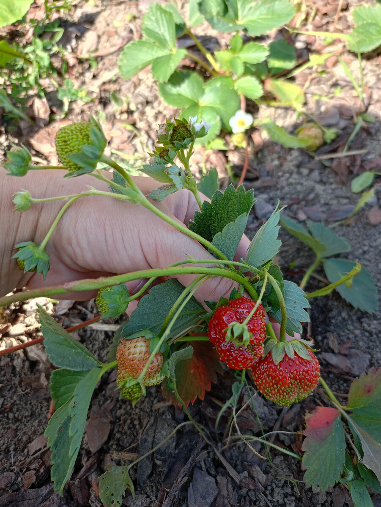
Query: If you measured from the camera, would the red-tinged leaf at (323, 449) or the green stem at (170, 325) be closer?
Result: the green stem
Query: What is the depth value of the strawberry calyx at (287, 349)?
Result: 24.2 centimetres
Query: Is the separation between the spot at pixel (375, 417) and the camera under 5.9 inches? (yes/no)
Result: no
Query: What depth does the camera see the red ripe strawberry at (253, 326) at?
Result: 22.4 centimetres
